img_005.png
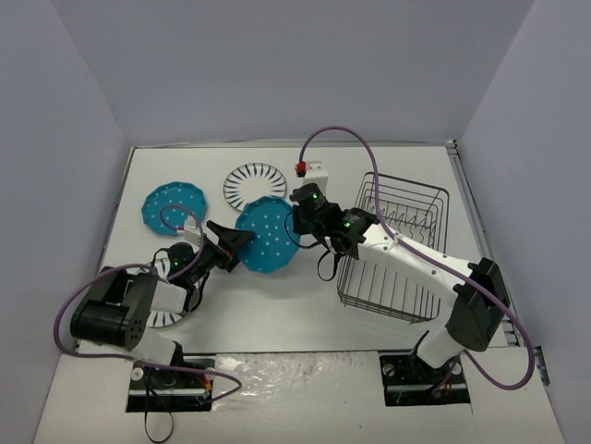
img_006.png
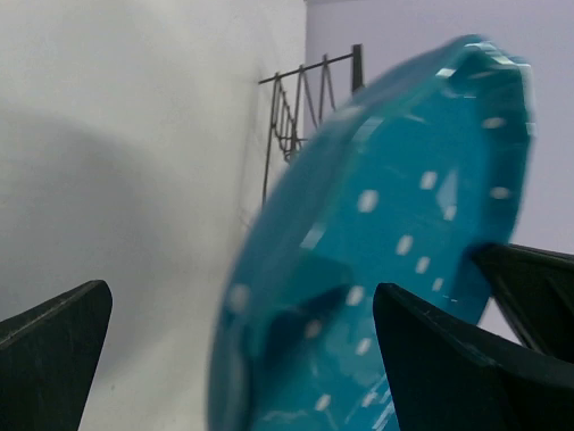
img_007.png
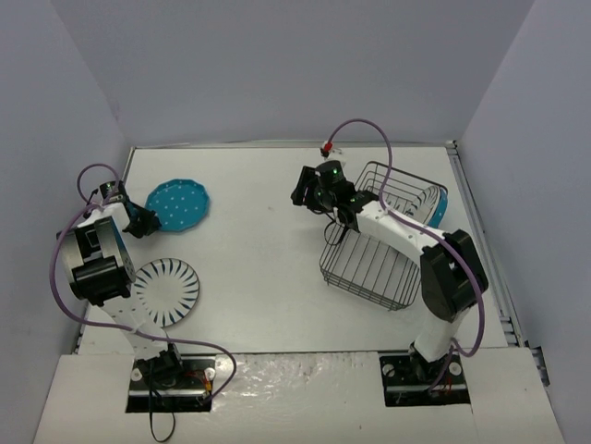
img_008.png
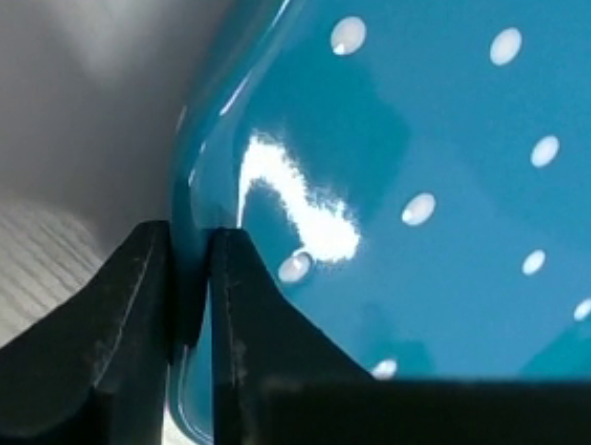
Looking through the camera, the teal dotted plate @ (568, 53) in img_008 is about 6.6 inches away.
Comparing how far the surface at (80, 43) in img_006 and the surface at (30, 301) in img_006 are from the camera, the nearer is the surface at (30, 301) in img_006.
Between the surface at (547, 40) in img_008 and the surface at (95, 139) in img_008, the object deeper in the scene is the surface at (547, 40) in img_008.
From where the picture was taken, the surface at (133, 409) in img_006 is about 9.8 inches away.
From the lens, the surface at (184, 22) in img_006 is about 12.4 inches away.
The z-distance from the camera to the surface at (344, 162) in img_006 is 3.9 inches.
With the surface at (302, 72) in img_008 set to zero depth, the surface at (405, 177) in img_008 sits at 1.0 inches.
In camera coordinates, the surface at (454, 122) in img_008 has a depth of 6.4 inches.
